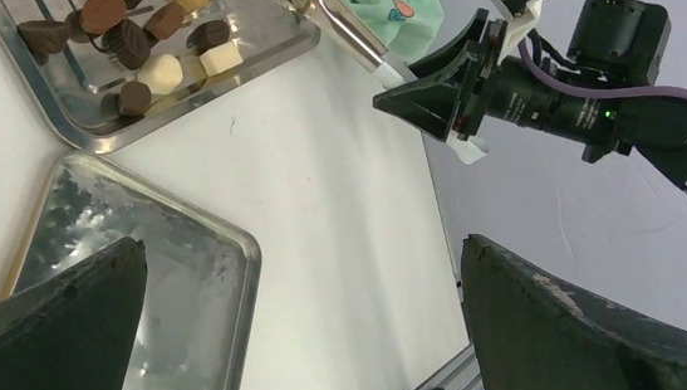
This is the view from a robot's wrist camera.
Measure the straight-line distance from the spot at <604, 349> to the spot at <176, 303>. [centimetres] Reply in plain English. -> As the crow flies, the spot at <604, 349> to the spot at <176, 303> is 34.6 cm.
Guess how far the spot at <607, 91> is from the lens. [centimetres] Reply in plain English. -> The distance from the camera to the spot at <607, 91> is 44.3 cm.
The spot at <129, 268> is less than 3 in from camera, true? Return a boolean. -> false
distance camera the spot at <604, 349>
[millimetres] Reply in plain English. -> The distance from the camera to the spot at <604, 349> is 81 mm.
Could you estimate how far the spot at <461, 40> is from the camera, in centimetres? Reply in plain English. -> The spot at <461, 40> sits 49.3 cm from the camera.
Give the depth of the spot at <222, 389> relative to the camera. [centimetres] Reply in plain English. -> From the viewpoint of this photo, the spot at <222, 389> is 40.4 cm away.
